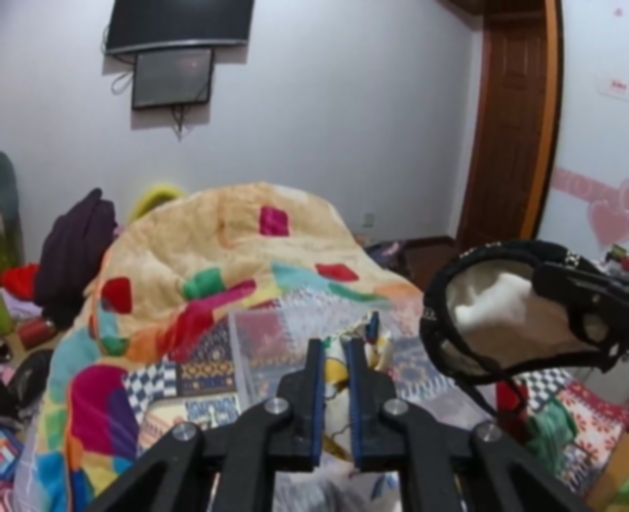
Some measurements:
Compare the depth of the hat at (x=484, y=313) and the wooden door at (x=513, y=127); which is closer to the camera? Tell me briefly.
I'd say the hat.
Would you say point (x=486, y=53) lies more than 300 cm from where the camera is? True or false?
false
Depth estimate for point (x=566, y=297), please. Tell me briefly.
Roughly 10 cm from the viewpoint.
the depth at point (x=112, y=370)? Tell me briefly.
38 cm, roughly.
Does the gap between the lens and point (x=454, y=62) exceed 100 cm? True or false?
true
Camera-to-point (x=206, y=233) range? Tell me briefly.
Depth: 74 cm.
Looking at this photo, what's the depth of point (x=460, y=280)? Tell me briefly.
The camera is 17 cm from point (x=460, y=280).
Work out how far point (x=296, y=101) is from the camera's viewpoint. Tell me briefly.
Point (x=296, y=101) sits about 150 cm away.
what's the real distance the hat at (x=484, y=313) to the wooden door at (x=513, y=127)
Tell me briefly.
Best guess: 215 cm.
